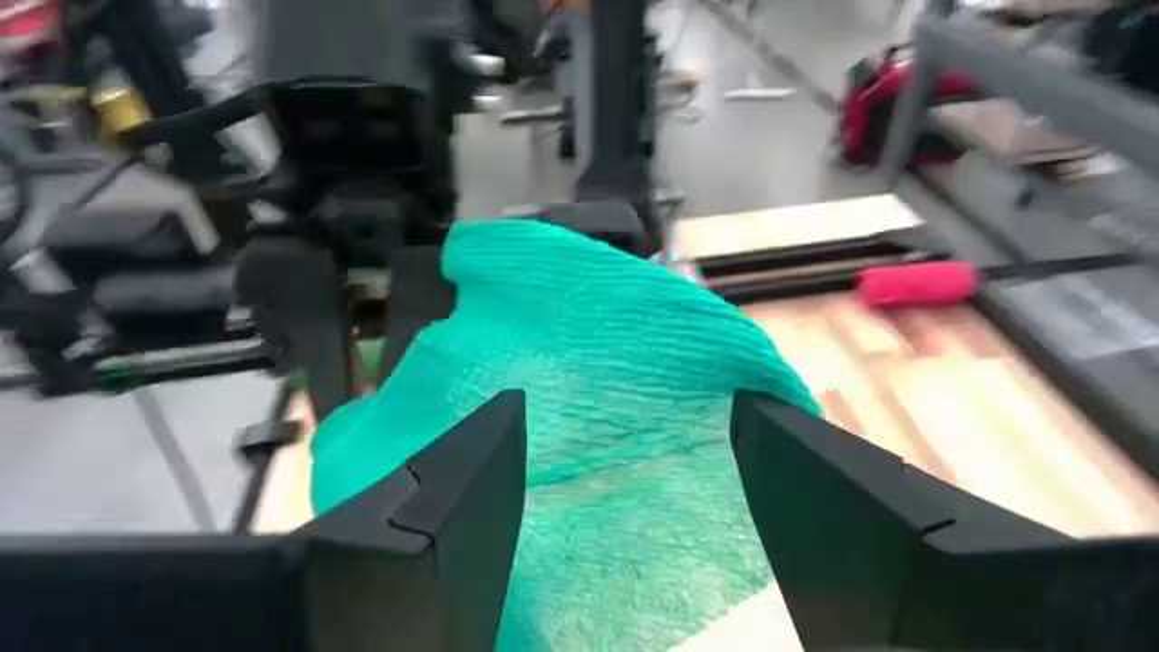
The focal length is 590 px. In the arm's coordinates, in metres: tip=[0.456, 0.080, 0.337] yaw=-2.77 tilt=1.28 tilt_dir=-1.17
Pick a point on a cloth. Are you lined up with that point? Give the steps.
Cloth: pixel (641, 404)
Spot straight below the gripper: (636, 502)
Offset right in the picture ≈ 0.002 m
Offset up in the picture ≈ 0.013 m
Picture right, in the arm's axes = (cos(yaw), sin(yaw)) = (cos(-2.77), sin(-2.77)) = (-0.932, -0.363)
Picture up, in the arm's axes = (-sin(yaw), cos(yaw)) = (0.363, -0.932)
Move = offset right · picture right + offset up · picture up = 0.002 · (-0.932, -0.363) + 0.013 · (0.363, -0.932) = (0.003, -0.013) m
Goal = tip + move = (0.456, 0.080) + (0.003, -0.013) = (0.459, 0.067) m
Distance to move = √(0.003² + (-0.013)²) = 0.013 m
Lined up (within 0.02 m)? 0.013 < 0.02, so yes
